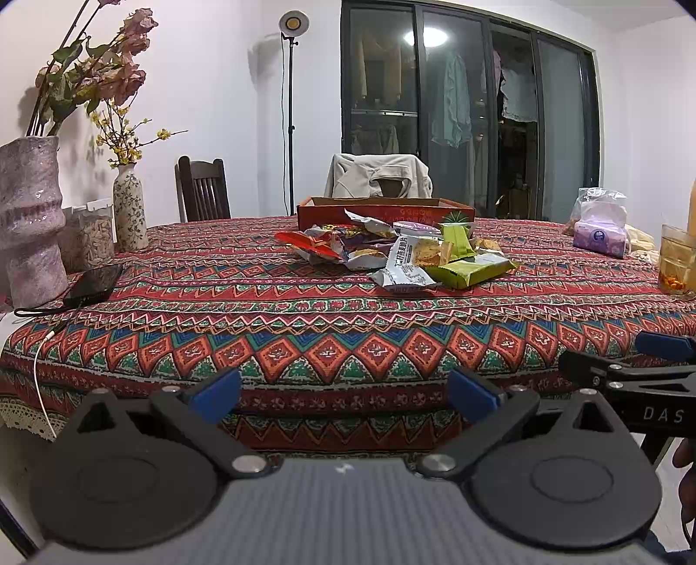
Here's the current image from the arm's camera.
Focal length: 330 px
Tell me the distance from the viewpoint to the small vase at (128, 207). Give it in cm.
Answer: 55.6 cm.
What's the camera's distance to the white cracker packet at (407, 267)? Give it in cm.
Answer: 37.9 cm.
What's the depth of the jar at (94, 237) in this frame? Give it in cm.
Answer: 46.8 cm.
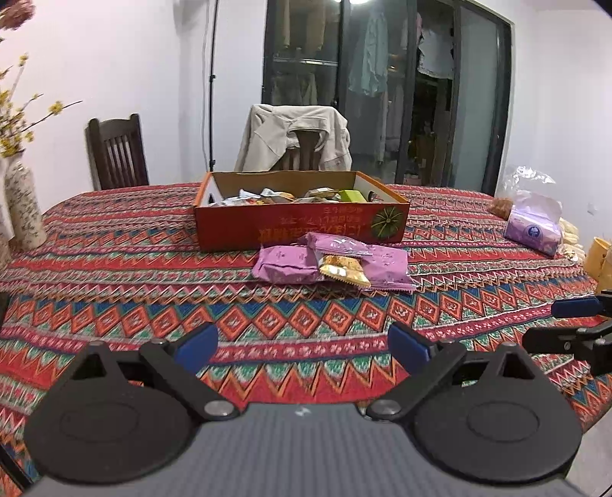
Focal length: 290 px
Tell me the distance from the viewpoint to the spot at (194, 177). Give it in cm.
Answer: 192.8 cm.
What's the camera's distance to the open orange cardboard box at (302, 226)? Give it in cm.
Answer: 40.3 cm.
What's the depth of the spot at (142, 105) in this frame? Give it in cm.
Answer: 109.8 cm.
